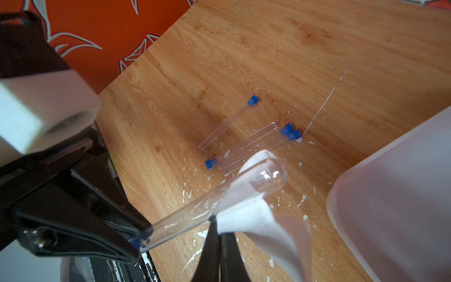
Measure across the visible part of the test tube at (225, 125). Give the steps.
Physical size ≈ 16.4 cm
Opposite edges: (199, 148), (257, 97)
Size in pixels = sqrt((257 - 199)^2 + (148 - 97)^2) = 77 px
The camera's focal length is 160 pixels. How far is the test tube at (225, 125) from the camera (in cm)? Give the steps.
Distance = focal length * physical size / size in pixels = 160 * 16.4 / 77 = 34.1 cm
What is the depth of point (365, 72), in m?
0.30
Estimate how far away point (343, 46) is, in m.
0.34
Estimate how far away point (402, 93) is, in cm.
27.3
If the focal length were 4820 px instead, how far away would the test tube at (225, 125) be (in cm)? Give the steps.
Distance = focal length * physical size / size in pixels = 4820 * 16.4 / 77 = 1026.6 cm
